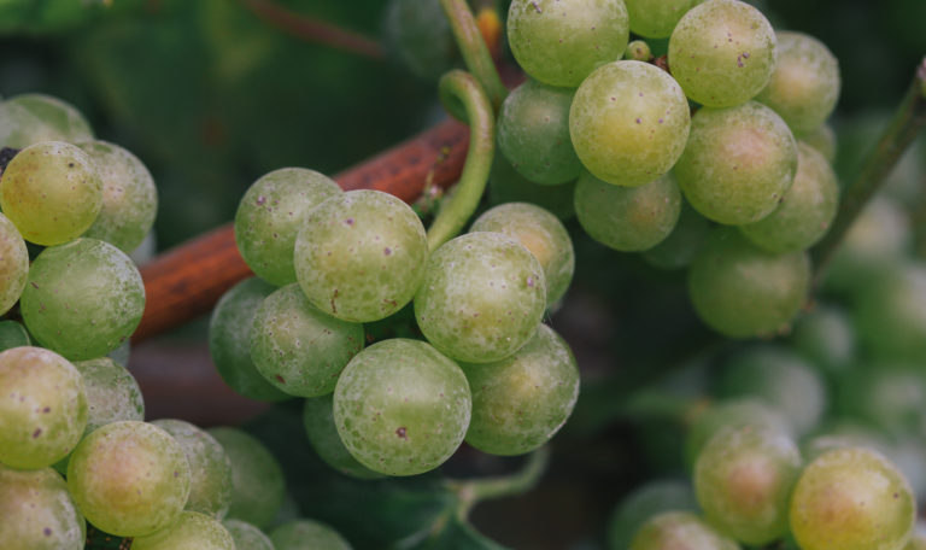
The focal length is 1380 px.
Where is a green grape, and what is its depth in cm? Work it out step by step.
Location: (402, 407)
Edge pixels: (334, 390), (468, 425)
Span in pixels = √((468 - 334)² + (425 - 390)²) = 138 px
Actual span ≈ 1.4 cm
Distance = focal length × actual span / span in pixels = 1380 × 1.4 / 138 = 14.0 cm
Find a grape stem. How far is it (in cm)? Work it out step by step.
Location: (476, 157)
Edge pixels: (452, 237), (472, 75)
Span in pixels = √((472 - 452)² + (237 - 75)²) = 163 px
Actual span ≈ 1.9 cm
Distance = focal length × actual span / span in pixels = 1380 × 1.9 / 163 = 16.1 cm
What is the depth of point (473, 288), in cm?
14.1
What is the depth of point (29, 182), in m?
0.144
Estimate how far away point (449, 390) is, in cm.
14.2
